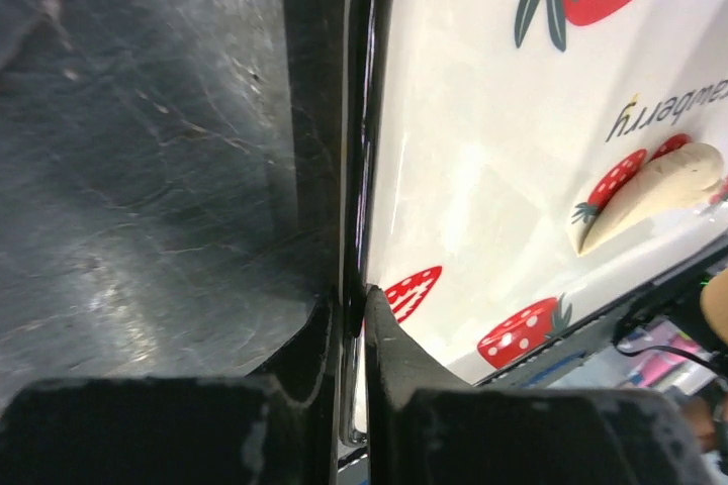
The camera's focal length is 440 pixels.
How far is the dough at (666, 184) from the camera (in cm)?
21.5
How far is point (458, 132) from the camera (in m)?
0.128
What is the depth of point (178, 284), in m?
0.113
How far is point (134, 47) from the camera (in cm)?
7.3
